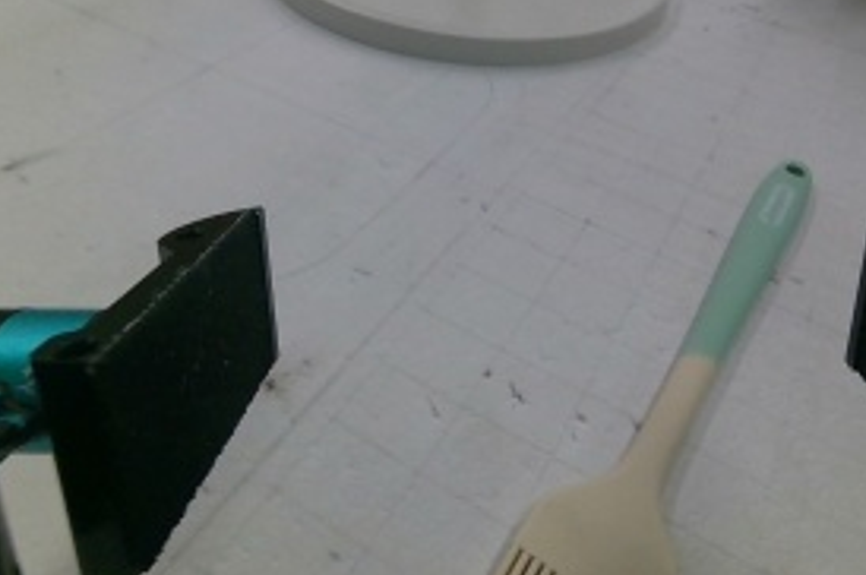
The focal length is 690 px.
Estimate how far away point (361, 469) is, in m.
0.151
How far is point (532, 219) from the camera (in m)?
0.219
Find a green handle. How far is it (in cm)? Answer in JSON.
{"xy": [769, 222], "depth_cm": 23.1}
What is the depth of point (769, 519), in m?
0.153
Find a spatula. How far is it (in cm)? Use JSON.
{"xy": [592, 535], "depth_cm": 14.5}
